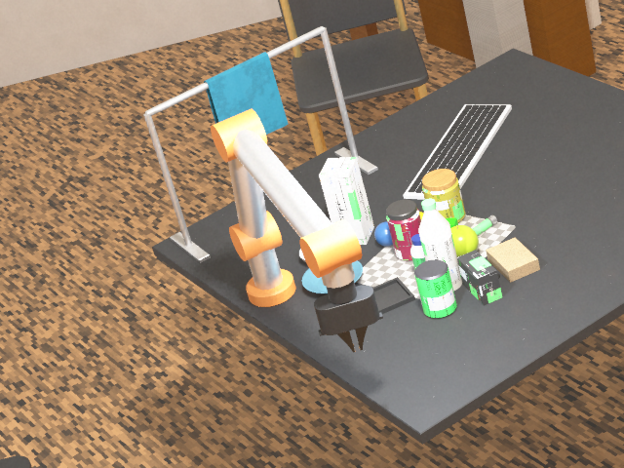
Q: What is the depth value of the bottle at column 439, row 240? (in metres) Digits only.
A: 3.69
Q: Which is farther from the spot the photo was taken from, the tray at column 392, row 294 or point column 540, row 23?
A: point column 540, row 23
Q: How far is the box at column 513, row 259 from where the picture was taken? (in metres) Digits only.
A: 3.76
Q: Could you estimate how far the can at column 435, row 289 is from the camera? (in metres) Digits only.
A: 3.64
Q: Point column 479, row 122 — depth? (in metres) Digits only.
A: 4.34
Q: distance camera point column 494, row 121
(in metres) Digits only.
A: 4.32
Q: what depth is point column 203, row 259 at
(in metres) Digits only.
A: 4.11
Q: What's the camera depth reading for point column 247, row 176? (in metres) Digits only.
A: 3.64
